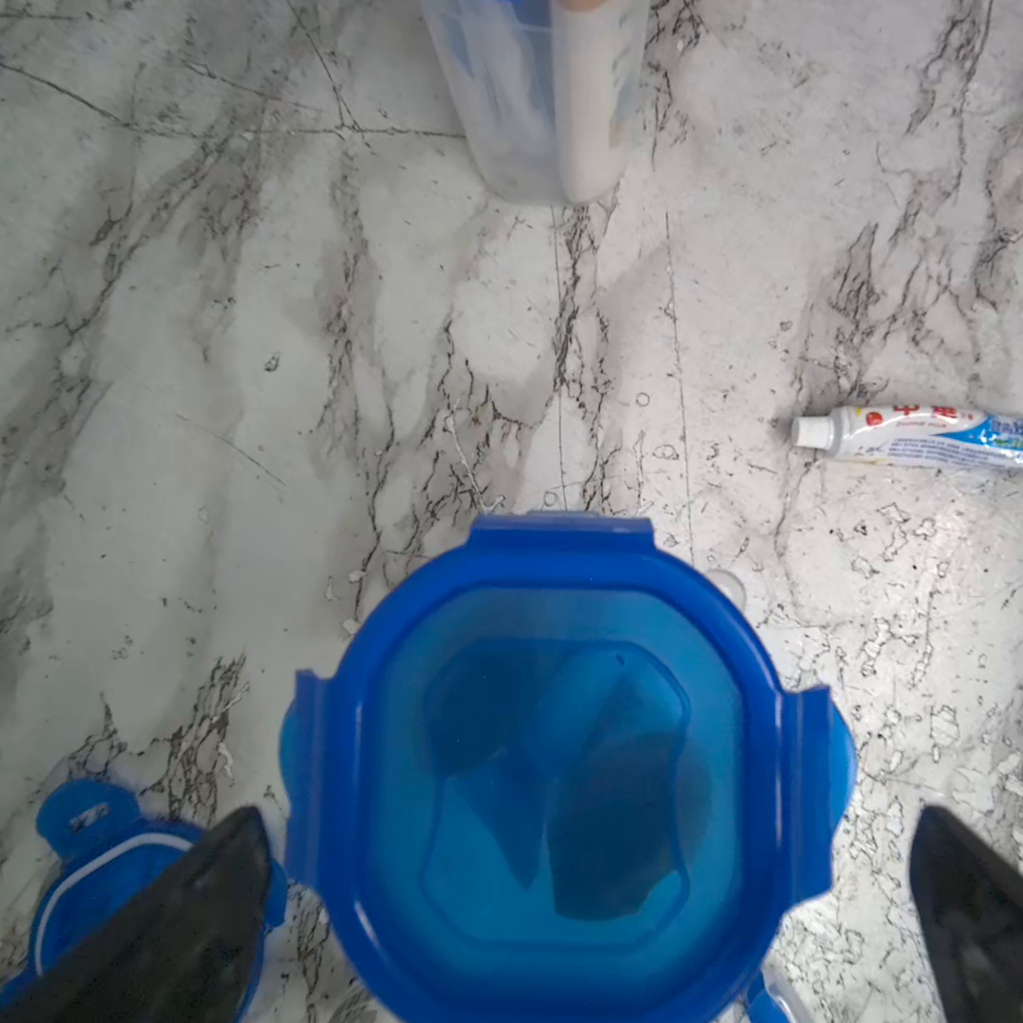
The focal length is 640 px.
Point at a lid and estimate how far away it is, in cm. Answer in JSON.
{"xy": [569, 788], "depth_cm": 10.4}
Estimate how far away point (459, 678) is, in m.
0.105
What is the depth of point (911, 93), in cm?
26.7
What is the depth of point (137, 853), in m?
0.237
